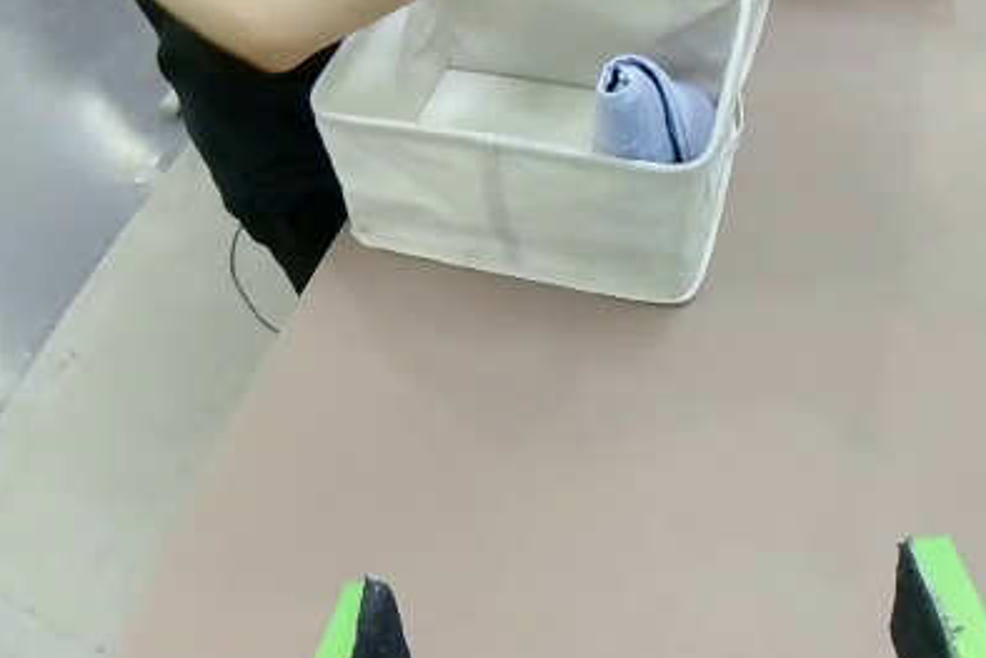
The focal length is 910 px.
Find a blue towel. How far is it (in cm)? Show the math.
Location: (659, 118)
Opposite edges: (651, 161), (659, 69)
Size in pixels = sqrt((659 - 651)^2 + (161 - 69)^2) = 92 px
Physical size: about 5.9 cm
Distance = focal length * physical size / size in pixels = 910 * 5.9 / 92 = 58.4 cm
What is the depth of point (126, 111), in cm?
213.7
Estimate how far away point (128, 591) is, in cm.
142.7
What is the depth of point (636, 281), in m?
0.649
